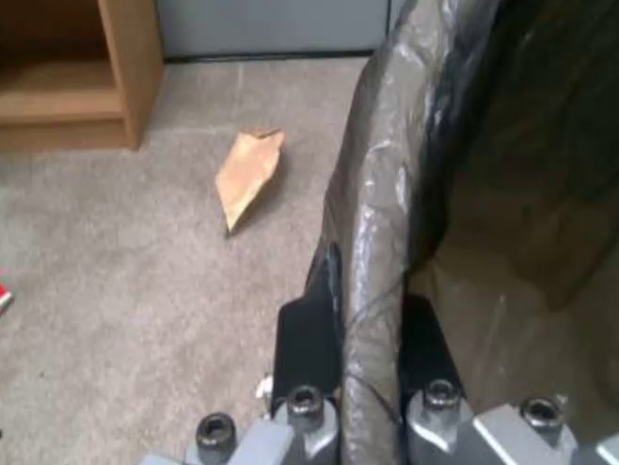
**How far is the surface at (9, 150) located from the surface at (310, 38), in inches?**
28.2

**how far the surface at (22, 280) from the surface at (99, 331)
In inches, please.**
6.9

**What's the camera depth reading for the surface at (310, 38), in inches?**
47.1

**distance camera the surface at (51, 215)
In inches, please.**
33.2

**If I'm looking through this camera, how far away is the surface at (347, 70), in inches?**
47.0

